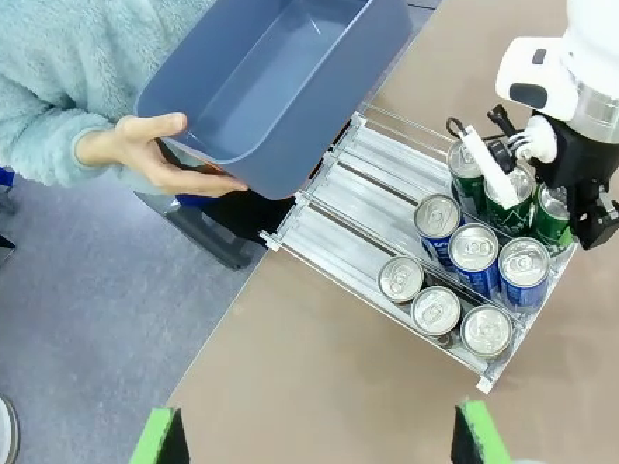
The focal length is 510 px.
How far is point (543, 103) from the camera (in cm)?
34.9
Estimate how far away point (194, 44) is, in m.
0.535
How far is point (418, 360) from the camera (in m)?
0.621
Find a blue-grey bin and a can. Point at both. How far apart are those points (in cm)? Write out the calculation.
Blue-grey bin: at (280, 63), depth: about 58.1 cm
Can: at (473, 243), depth: about 49.5 cm
Offset across the image: about 30.0 cm
Depth offset = 58.1 - 49.5 = 8.6 cm
Distance = sqrt(offset across the image^2 + depth offset^2) = sqrt(30.0^2 + 8.6^2) = 31.2 cm
